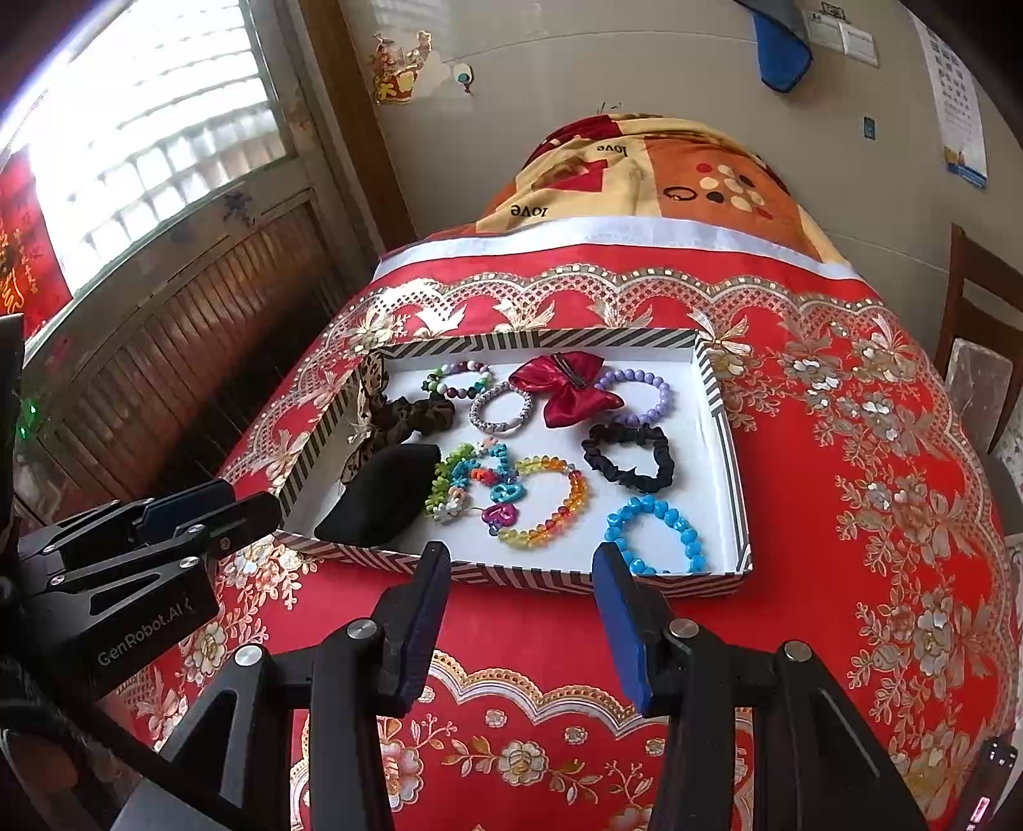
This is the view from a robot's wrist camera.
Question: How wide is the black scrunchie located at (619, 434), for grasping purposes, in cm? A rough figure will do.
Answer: 6 centimeters

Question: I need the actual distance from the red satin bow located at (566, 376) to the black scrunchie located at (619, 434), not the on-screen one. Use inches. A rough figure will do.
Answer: 3 inches

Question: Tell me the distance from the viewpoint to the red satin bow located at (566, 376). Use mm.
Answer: 318 millimeters

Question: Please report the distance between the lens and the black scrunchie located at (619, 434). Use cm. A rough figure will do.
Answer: 29 centimeters

